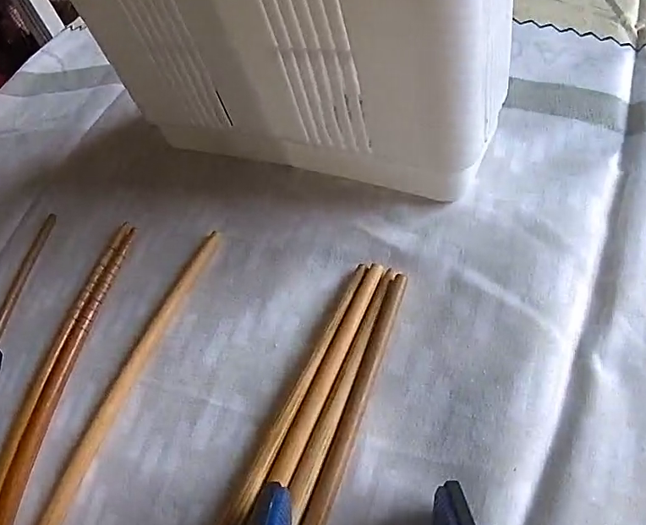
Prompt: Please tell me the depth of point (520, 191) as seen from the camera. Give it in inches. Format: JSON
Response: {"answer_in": 6.6}

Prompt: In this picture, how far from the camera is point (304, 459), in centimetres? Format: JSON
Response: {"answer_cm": 13.1}

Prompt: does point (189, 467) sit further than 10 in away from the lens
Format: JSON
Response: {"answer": false}

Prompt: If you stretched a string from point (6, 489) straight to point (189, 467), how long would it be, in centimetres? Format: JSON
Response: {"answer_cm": 7.5}

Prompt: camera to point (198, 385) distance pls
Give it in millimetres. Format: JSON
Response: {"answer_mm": 153}

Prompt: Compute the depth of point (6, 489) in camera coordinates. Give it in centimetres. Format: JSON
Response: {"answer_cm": 14.5}

